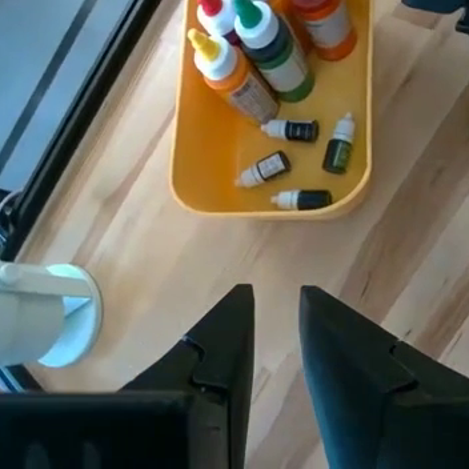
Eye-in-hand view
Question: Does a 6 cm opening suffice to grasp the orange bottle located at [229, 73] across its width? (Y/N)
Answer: Y

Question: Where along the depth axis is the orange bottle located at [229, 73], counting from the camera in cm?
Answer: By my estimate, the orange bottle located at [229, 73] is 30.7 cm from the camera.

